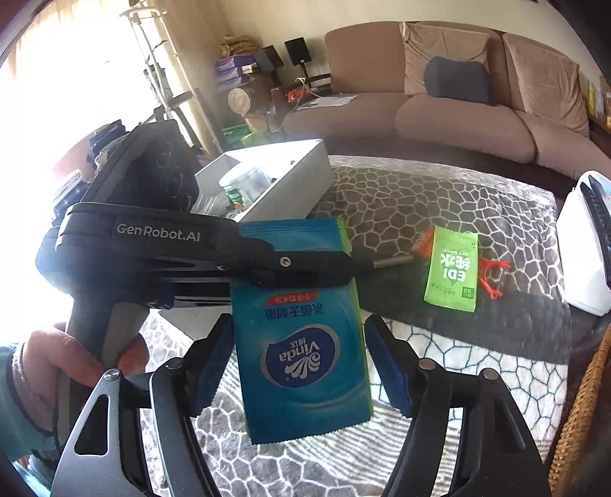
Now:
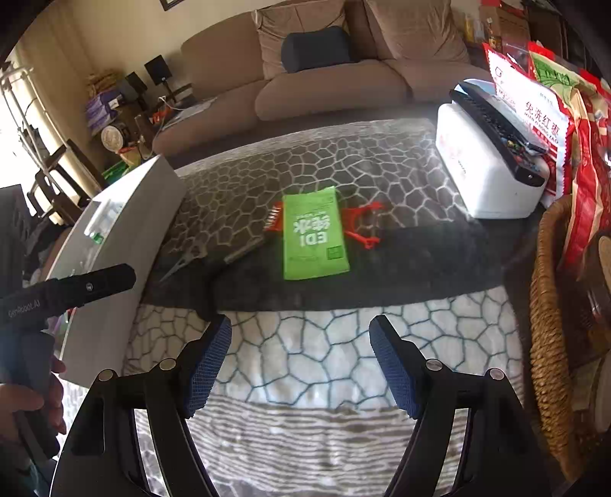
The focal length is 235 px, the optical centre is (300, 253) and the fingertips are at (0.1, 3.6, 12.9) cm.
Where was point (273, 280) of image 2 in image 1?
[412, 297]
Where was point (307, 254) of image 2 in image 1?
[446, 286]
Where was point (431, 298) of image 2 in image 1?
[521, 356]
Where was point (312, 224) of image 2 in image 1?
[455, 261]
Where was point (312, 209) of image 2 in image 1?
[458, 248]
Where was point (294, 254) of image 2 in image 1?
[436, 281]
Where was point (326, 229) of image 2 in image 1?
[465, 270]
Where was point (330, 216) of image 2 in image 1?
[470, 260]
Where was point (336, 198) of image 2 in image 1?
[477, 245]
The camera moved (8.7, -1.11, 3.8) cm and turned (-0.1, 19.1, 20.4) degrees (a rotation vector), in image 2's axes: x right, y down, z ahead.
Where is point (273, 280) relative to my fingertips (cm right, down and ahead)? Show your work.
Match in image 1: (412, 297)
Lens distortion: too large to triangulate
Depth ≈ 26.0 cm
Right of the camera = (x − centre x) × depth ÷ focal length = (273 − 300) × 26.0 ÷ 235 = -3.0 cm
Down from the camera = (y − centre y) × depth ÷ focal length = (280 − 253) × 26.0 ÷ 235 = 3.0 cm
Offset = (right, down, depth) − fingertips = (-3.0, 3.0, 26.0) − (0.1, 3.6, 12.9) = (-3.1, -0.6, 13.1) cm
Between the fingers? no
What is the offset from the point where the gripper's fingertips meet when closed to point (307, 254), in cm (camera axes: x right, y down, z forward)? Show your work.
Match in image 1: (446, 286)
Lens distortion: too large to triangulate
Depth ≈ 26.1 cm
Right of the camera = (x − centre x) × depth ÷ focal length = (307 − 300) × 26.1 ÷ 235 = 0.8 cm
Down from the camera = (y − centre y) × depth ÷ focal length = (254 − 253) × 26.1 ÷ 235 = 0.1 cm
Offset = (right, down, depth) − fingertips = (0.8, 0.1, 26.1) − (0.1, 3.6, 12.9) = (0.7, -3.5, 13.2) cm
Between the fingers? no
